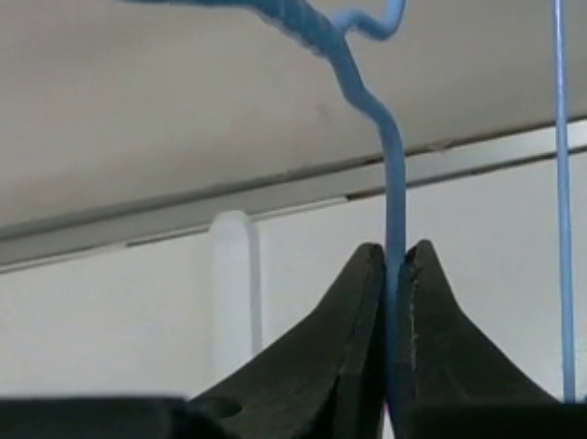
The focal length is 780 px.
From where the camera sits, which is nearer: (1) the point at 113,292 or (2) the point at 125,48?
(2) the point at 125,48

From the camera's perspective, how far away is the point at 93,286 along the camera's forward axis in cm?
65.6

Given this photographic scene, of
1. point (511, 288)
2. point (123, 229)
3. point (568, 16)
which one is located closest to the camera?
point (568, 16)

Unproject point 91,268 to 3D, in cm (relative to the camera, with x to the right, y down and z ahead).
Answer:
(-15.9, 3.8, 66.4)

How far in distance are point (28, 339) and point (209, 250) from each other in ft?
0.532

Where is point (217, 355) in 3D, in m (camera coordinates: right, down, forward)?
(-0.051, 0.095, 0.573)

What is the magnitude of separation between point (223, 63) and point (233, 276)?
0.534 ft

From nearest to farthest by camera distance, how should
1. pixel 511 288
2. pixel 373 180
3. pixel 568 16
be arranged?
pixel 568 16 → pixel 511 288 → pixel 373 180

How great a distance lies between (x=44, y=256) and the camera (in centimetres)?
69.0

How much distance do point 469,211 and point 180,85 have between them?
218 millimetres

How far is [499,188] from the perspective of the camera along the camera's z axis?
1.793 ft

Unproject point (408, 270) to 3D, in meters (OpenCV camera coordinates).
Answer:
(0.019, 0.008, 0.125)

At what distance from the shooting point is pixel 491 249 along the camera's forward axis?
0.532 metres

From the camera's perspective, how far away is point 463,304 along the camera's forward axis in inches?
20.70

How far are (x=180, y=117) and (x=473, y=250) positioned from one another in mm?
226

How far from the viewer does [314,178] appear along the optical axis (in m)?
0.620

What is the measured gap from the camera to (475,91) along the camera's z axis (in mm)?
535

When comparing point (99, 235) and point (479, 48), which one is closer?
point (479, 48)

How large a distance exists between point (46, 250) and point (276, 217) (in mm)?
207

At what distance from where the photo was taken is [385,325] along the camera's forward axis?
10.5 centimetres

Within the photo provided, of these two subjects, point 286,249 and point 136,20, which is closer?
point 136,20

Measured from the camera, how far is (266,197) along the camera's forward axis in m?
0.630

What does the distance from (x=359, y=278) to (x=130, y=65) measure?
41.7 cm
